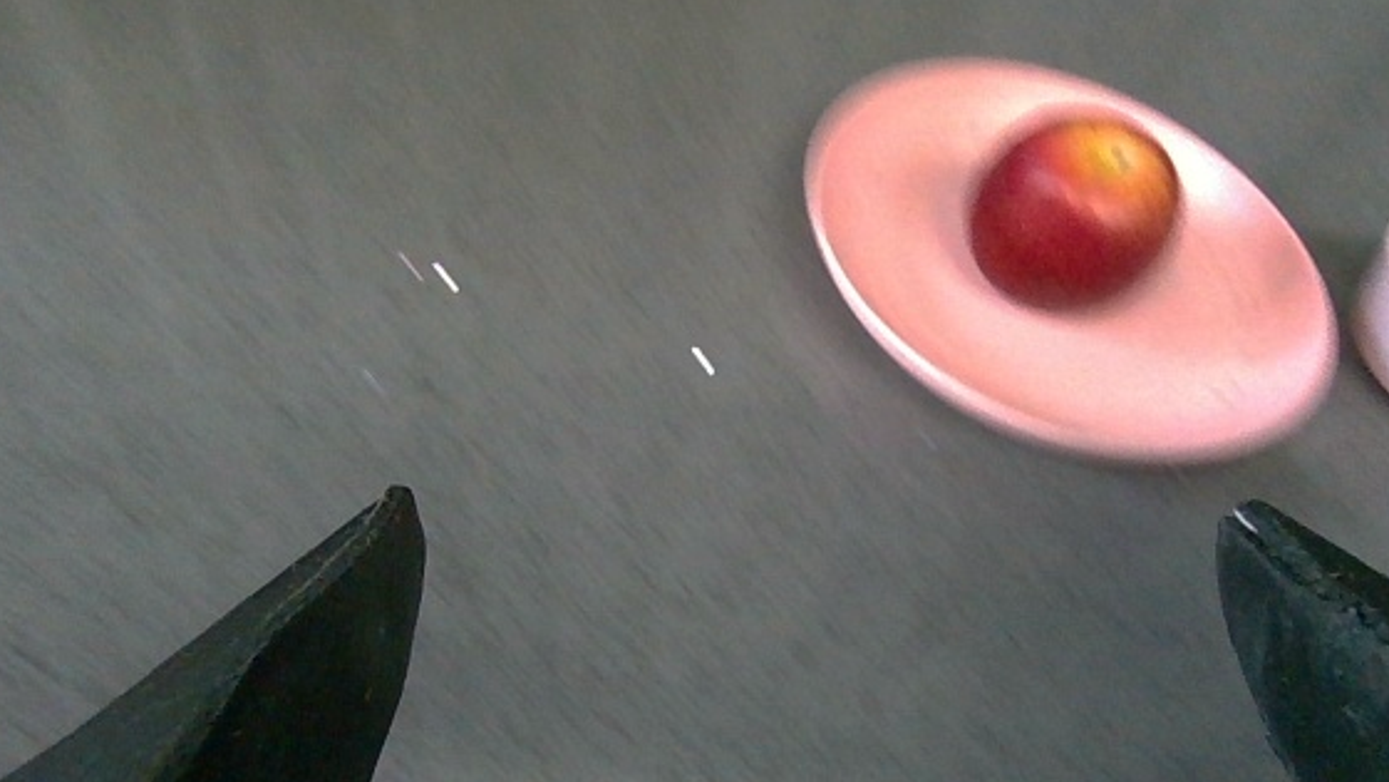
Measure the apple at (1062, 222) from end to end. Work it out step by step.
True span: about 8.1 cm
Opposite edges: (997, 288), (1150, 135)
Span in pixels = sqrt((1150 - 997)^2 + (288 - 135)^2) = 216 px
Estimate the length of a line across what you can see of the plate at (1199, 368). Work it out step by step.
True span: about 22.2 cm
Opposite edges: (812, 137), (1325, 393)
Span in pixels = sqrt((1325 - 812)^2 + (393 - 137)^2) = 573 px
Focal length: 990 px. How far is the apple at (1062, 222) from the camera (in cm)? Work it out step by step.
Distance = focal length * true span / span in pixels = 990 * 8.1 / 216 = 37.1 cm
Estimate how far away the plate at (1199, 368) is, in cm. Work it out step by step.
Distance = focal length * true span / span in pixels = 990 * 22.2 / 573 = 38.4 cm
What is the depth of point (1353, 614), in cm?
8.0
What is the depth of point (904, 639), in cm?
30.6
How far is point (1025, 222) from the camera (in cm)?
37.7
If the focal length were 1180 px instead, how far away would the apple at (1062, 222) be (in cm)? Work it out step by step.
Distance = focal length * true span / span in pixels = 1180 * 8.1 / 216 = 44.2 cm
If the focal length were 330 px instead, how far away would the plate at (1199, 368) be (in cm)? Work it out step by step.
Distance = focal length * true span / span in pixels = 330 * 22.2 / 573 = 12.8 cm
